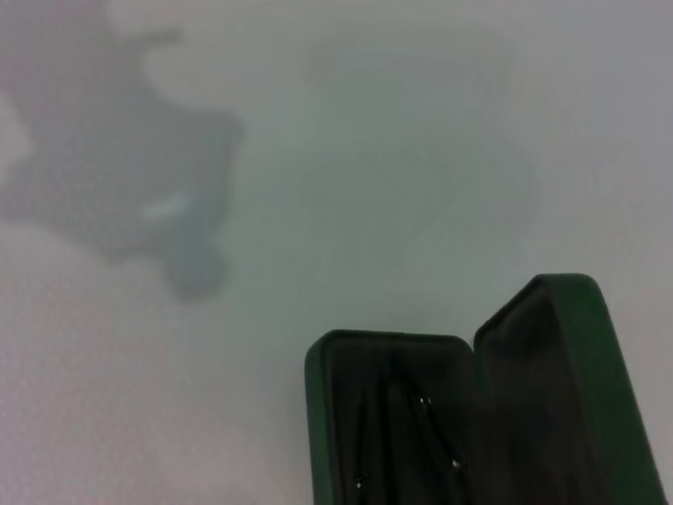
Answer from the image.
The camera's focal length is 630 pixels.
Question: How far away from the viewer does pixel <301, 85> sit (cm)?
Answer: ~30.5 centimetres

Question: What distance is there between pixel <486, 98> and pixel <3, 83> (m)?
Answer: ~0.222 metres

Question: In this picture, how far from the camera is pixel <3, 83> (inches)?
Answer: ~10.5 inches

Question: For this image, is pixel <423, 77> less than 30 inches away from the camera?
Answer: yes

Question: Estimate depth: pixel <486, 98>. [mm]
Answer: ~326 millimetres

